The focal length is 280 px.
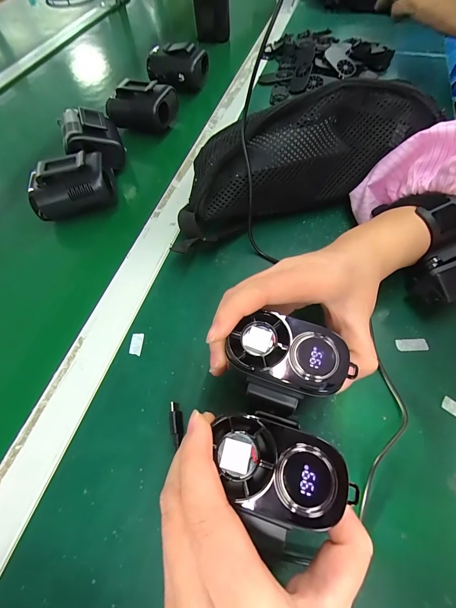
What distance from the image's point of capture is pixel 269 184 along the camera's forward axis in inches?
10.57

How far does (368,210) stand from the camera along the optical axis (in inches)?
10.70

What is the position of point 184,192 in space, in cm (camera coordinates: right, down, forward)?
(-5.2, -13.2, 33.0)

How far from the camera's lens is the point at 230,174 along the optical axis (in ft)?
0.858

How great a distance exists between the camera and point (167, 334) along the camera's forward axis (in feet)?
0.809

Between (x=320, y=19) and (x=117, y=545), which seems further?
(x=320, y=19)

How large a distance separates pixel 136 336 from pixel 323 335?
0.536 feet

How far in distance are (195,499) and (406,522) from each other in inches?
6.25

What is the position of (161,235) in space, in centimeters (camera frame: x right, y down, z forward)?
(-7.2, -7.5, 30.3)

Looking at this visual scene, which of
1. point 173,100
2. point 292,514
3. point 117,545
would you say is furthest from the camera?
point 173,100

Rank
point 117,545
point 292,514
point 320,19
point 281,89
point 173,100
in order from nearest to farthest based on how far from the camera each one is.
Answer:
point 292,514 → point 117,545 → point 173,100 → point 281,89 → point 320,19

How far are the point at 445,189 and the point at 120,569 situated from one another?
1.165ft

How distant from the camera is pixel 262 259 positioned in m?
0.285

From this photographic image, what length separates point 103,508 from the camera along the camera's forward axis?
0.186m

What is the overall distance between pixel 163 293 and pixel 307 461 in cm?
19.2

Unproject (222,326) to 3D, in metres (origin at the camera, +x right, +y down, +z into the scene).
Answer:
(-0.003, 0.012, 0.151)

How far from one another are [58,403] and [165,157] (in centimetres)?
39.1

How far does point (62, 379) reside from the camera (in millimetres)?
232

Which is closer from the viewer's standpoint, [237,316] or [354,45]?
[237,316]

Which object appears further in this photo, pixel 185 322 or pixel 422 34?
pixel 422 34

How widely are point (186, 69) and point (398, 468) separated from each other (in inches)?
22.09

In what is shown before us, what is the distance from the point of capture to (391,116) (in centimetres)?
26.5

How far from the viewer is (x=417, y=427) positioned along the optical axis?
0.669 ft
